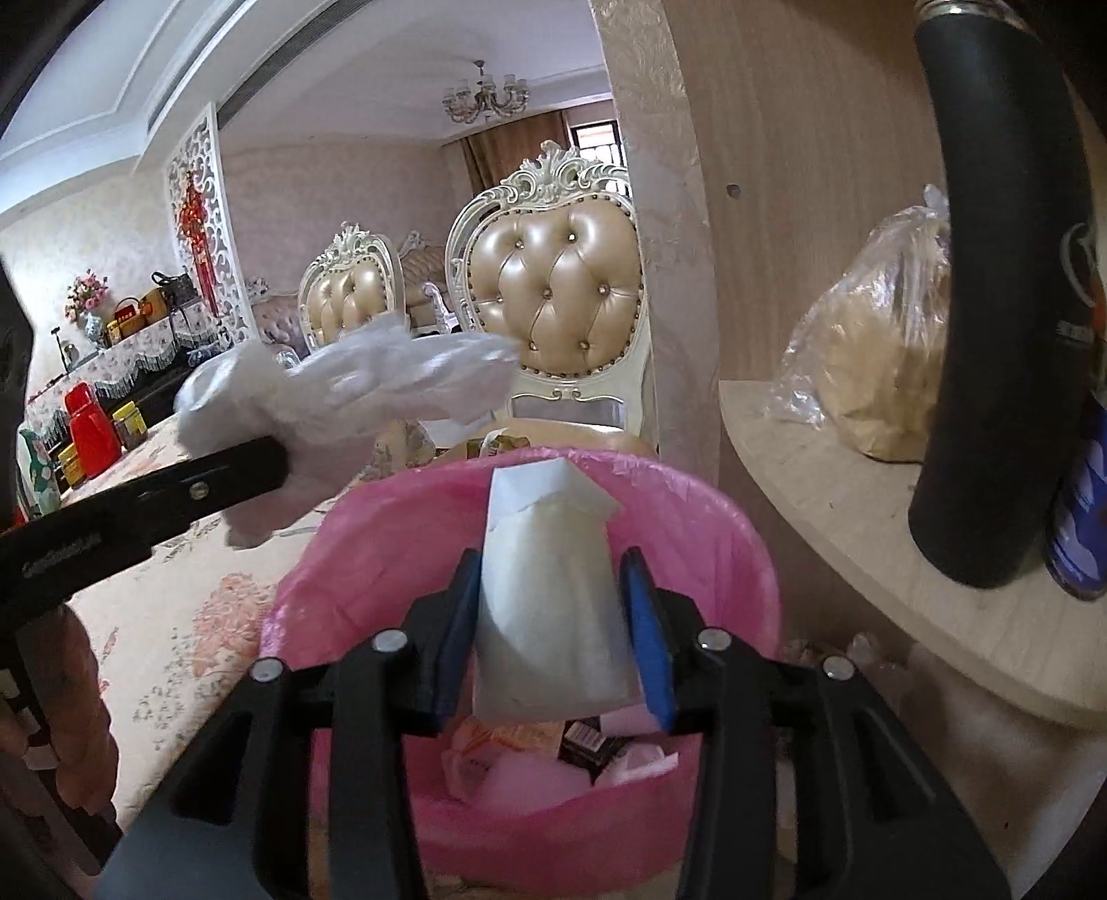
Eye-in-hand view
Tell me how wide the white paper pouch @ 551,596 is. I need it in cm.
3.5 cm
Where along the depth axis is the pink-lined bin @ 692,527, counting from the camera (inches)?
8.5 in
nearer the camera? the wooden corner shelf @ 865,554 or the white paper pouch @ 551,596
the white paper pouch
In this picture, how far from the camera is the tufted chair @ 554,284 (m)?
0.827 m
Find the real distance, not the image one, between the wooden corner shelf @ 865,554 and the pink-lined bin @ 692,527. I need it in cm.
9.8 cm
